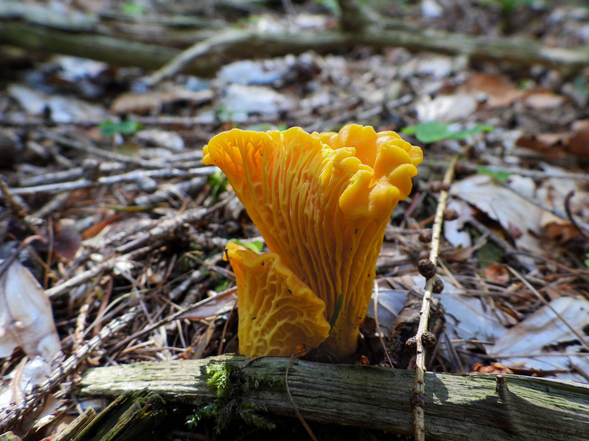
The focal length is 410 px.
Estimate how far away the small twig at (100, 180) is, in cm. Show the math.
Endpoints: (8, 190), (218, 168)
True size ≈ 14.9 cm
Apparent size = √((218 - 8)² + (190 - 168)²) = 211 px
Depth = focal length × true size / apparent size = 410 × 14.9 / 211 = 29.0 cm
